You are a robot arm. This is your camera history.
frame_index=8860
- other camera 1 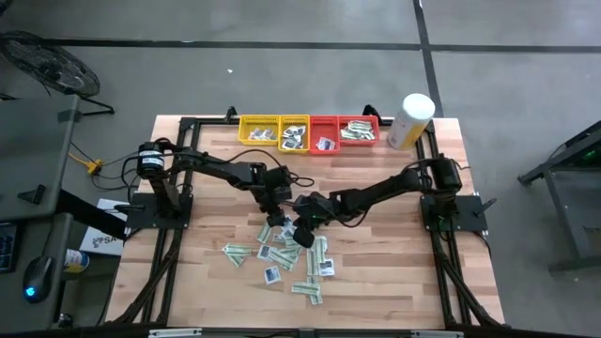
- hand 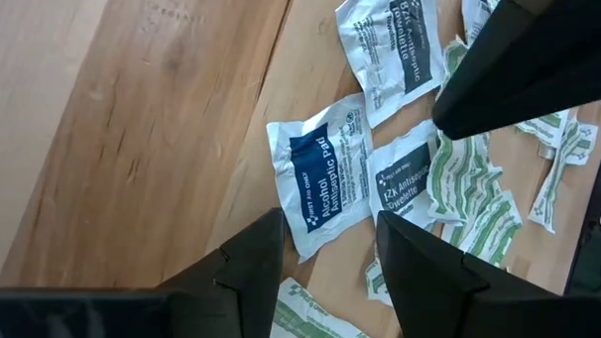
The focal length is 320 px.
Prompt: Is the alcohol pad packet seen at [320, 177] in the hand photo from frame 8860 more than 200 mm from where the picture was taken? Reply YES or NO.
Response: NO

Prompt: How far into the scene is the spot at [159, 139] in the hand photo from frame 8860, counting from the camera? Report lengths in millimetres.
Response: 80 mm

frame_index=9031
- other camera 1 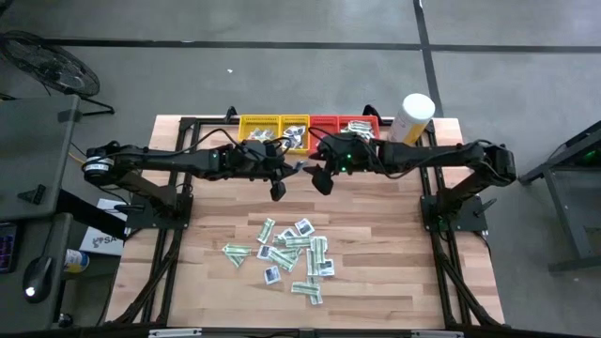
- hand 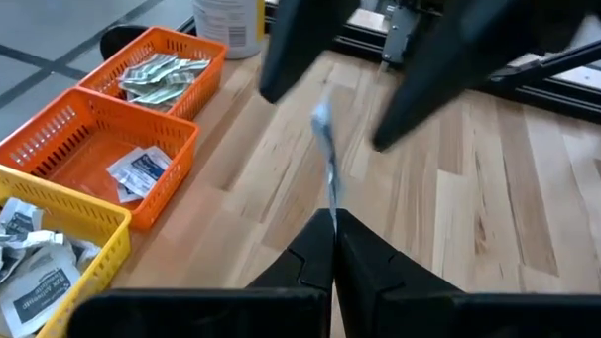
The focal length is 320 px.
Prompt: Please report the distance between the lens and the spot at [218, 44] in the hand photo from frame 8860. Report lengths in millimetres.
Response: 84 mm

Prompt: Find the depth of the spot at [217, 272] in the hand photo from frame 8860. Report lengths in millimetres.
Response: 64 mm

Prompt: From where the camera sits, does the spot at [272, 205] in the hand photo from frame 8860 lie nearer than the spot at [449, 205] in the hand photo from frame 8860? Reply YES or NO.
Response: YES

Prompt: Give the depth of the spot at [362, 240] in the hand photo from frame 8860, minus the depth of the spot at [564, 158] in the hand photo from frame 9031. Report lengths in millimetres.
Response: -317 mm

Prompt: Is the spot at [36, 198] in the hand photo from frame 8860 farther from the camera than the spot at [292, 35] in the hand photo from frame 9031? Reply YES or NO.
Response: NO

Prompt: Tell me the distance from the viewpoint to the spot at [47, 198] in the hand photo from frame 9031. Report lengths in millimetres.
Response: 273 mm

